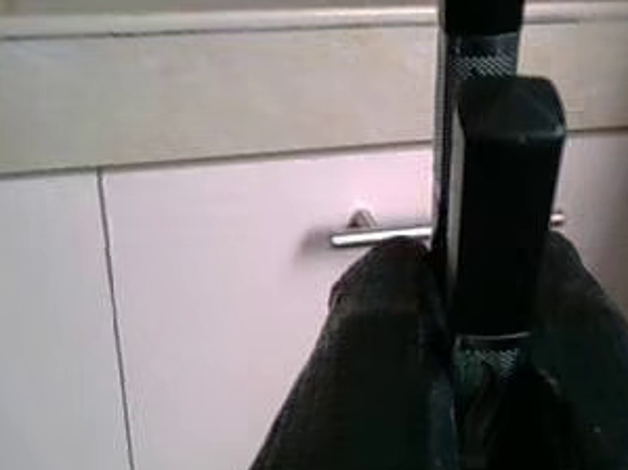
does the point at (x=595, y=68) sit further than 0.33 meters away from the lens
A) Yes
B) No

A

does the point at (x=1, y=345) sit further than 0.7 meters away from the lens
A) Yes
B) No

B

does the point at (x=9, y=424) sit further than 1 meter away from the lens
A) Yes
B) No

B

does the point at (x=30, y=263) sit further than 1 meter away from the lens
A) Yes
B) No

B

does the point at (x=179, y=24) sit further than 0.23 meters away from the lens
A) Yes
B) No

A

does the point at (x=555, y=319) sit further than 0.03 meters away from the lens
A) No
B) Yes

B

